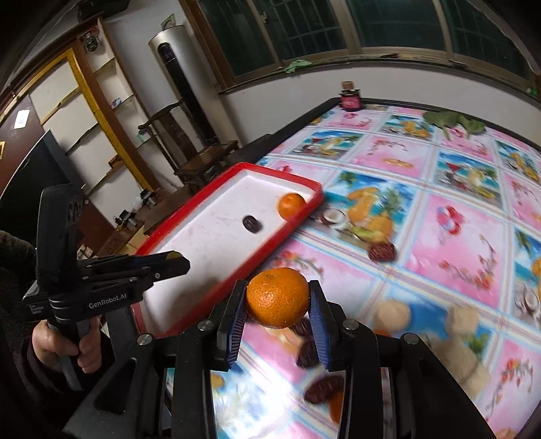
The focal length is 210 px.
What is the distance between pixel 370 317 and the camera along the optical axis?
0.161 meters

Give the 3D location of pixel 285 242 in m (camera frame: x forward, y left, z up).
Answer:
(0.255, -0.012, -0.013)

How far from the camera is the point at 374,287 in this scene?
17.9 centimetres

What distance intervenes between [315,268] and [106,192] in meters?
2.092

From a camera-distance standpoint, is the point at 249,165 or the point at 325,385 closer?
the point at 325,385

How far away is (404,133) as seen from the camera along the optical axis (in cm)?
33.8

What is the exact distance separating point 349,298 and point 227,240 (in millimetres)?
182

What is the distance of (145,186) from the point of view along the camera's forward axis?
1.681 metres

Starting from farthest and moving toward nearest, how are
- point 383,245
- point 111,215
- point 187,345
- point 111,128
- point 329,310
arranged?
1. point 111,215
2. point 111,128
3. point 383,245
4. point 329,310
5. point 187,345

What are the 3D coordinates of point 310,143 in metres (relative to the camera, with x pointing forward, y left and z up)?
(0.419, -0.076, 0.195)

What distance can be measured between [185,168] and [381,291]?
1.644 metres

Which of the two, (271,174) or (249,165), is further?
(249,165)

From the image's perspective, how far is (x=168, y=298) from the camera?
9.88 inches

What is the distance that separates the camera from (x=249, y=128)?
186.3cm

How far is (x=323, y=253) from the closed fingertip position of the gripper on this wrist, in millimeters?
110

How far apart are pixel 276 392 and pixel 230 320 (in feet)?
0.391

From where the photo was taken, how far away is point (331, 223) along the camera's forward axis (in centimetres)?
25.1

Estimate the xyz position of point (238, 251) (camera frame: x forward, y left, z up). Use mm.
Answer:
(266, 49, -24)

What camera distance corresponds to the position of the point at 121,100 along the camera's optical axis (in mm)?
1165

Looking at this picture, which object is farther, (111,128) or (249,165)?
(111,128)

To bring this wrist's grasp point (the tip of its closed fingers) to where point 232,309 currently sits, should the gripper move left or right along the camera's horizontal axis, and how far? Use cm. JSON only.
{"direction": "left", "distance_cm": 2.1}

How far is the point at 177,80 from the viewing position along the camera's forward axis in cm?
124.1

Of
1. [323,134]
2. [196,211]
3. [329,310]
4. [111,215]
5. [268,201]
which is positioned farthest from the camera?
[111,215]

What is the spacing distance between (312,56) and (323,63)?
19.9 centimetres

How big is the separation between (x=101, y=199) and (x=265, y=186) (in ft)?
6.438

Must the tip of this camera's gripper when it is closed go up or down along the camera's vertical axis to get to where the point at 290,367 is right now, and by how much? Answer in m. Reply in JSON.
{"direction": "down", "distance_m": 0.082}

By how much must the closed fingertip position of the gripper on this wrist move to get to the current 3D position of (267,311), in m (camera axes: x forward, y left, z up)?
(-0.031, 0.005, -0.003)
